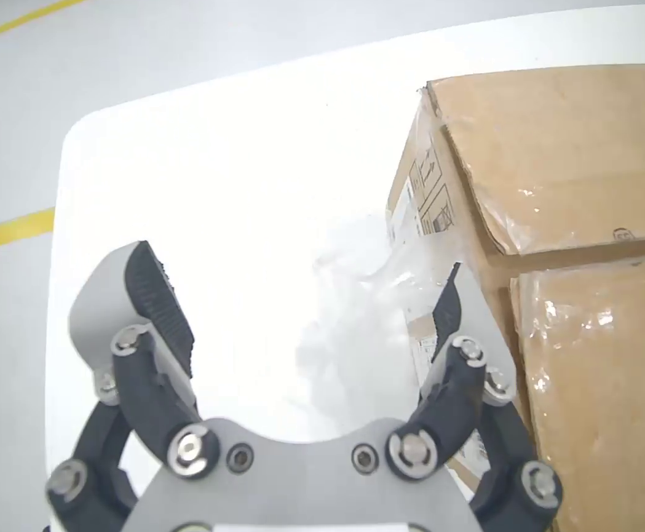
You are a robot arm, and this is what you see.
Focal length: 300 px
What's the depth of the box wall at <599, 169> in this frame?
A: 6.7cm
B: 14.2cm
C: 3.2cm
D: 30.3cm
B
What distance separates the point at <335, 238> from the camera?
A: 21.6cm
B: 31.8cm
B
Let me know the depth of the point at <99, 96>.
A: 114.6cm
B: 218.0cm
A
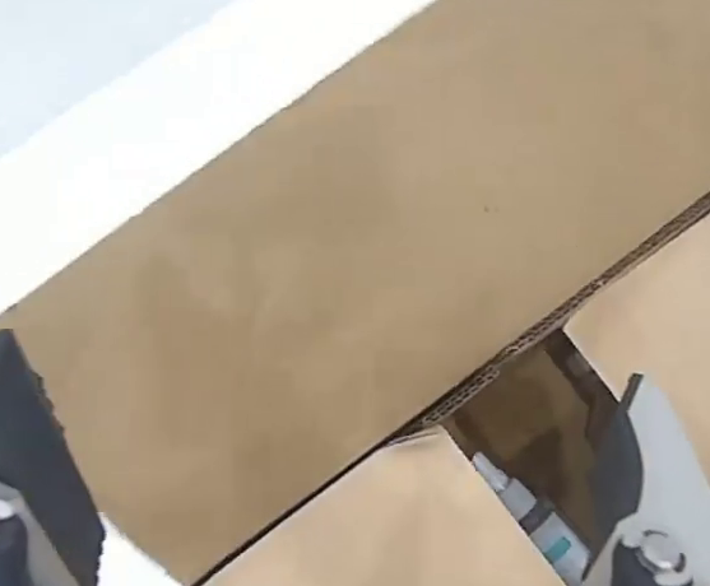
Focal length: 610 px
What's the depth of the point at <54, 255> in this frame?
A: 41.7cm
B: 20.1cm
A
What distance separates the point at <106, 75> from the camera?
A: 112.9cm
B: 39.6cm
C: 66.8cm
A
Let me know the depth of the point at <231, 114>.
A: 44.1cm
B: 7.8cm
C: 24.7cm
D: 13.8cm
A
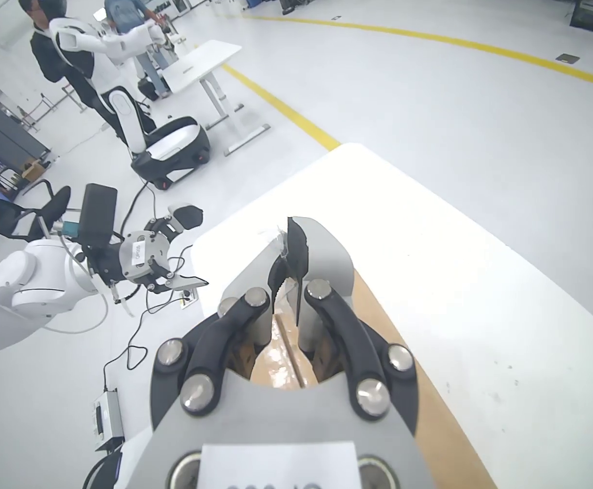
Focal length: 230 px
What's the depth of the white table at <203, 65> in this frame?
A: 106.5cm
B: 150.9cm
B
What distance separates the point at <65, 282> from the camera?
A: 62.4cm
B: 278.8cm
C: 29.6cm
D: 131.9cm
C
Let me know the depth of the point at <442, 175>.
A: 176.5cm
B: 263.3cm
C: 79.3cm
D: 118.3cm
D
